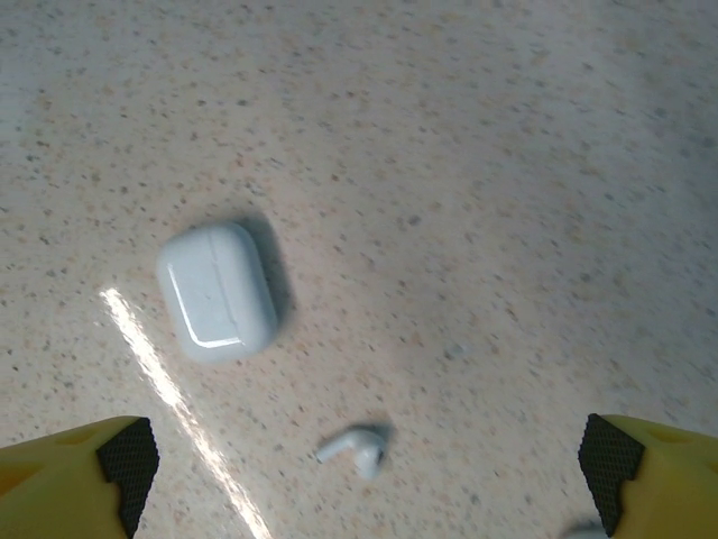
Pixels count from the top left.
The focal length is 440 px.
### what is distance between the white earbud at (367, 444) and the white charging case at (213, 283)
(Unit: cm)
Roughly 9.8 centimeters.

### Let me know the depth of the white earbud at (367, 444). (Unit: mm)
197 millimeters, roughly.

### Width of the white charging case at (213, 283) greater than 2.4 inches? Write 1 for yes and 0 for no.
0

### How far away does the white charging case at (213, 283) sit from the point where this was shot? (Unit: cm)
18.4 centimeters from the camera.

